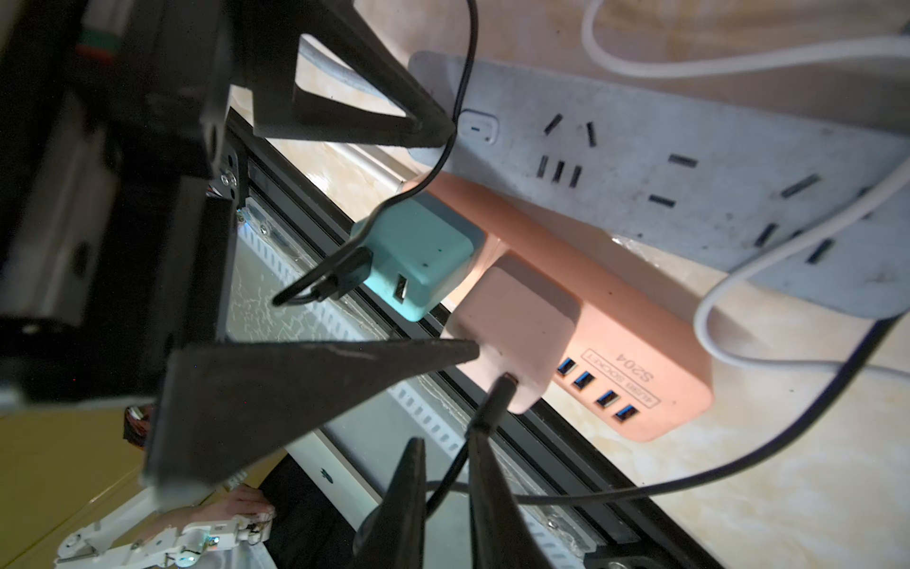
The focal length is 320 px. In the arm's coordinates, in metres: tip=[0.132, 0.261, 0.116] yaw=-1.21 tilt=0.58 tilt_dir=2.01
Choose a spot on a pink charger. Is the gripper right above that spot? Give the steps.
Pink charger: pixel (517, 315)
Spot straight below the gripper: (473, 418)
Offset right in the picture: about 0.001 m
Offset up in the picture: about 0.021 m
Picture right, in the arm's axes = (cos(yaw), sin(yaw)) = (cos(-1.21), sin(-1.21)) = (0.353, -0.936)
Picture up, in the arm's axes = (-sin(yaw), cos(yaw)) = (0.936, 0.353)
Move = offset right * picture right + offset up * picture up = 0.001 * (0.353, -0.936) + 0.021 * (0.936, 0.353) = (0.020, 0.006) m
New position = tip + move = (0.132, 0.261) + (0.020, 0.006) = (0.152, 0.267) m
Distance to move = sqrt(0.020^2 + 0.006^2) = 0.021 m
Lined up (within 0.02 m)? 0.021 >= 0.02, so no
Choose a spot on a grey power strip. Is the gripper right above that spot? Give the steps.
Grey power strip: pixel (689, 162)
Spot straight below the gripper: (473, 418)
Offset right in the picture: about 0.039 m
Offset up in the picture: about 0.072 m
Picture right, in the arm's axes = (cos(yaw), sin(yaw)) = (cos(-1.21), sin(-1.21)) = (0.353, -0.936)
Picture up, in the arm's axes = (-sin(yaw), cos(yaw)) = (0.936, 0.353)
Move = offset right * picture right + offset up * picture up = 0.039 * (0.353, -0.936) + 0.072 * (0.936, 0.353) = (0.081, -0.011) m
New position = tip + move = (0.132, 0.261) + (0.081, -0.011) = (0.213, 0.250) m
Distance to move = sqrt(0.081^2 + (-0.011)^2) = 0.082 m
Lined up (within 0.02 m)? 0.082 >= 0.02, so no
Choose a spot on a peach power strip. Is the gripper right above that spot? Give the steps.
Peach power strip: pixel (654, 364)
Spot straight below the gripper: (473, 418)
Offset right in the picture: about 0.051 m
Offset up in the picture: about -0.002 m
Picture right, in the arm's axes = (cos(yaw), sin(yaw)) = (cos(-1.21), sin(-1.21)) = (0.353, -0.936)
Picture up, in the arm's axes = (-sin(yaw), cos(yaw)) = (0.936, 0.353)
Move = offset right * picture right + offset up * picture up = 0.051 * (0.353, -0.936) + (-0.002) * (0.936, 0.353) = (0.016, -0.048) m
New position = tip + move = (0.132, 0.261) + (0.016, -0.048) = (0.148, 0.213) m
Distance to move = sqrt(0.016^2 + (-0.048)^2) = 0.051 m
Lined up (within 0.02 m)? 0.051 >= 0.02, so no
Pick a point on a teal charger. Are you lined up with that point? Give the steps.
Teal charger: pixel (423, 251)
Spot straight below the gripper: (473, 418)
Offset right in the picture: about -0.038 m
Offset up in the picture: about 0.039 m
Picture right, in the arm's axes = (cos(yaw), sin(yaw)) = (cos(-1.21), sin(-1.21)) = (0.353, -0.936)
Picture up, in the arm's axes = (-sin(yaw), cos(yaw)) = (0.936, 0.353)
Move = offset right * picture right + offset up * picture up = -0.038 * (0.353, -0.936) + 0.039 * (0.936, 0.353) = (0.023, 0.049) m
New position = tip + move = (0.132, 0.261) + (0.023, 0.049) = (0.155, 0.310) m
Distance to move = sqrt(0.023^2 + 0.049^2) = 0.054 m
Lined up (within 0.02 m)? 0.054 >= 0.02, so no
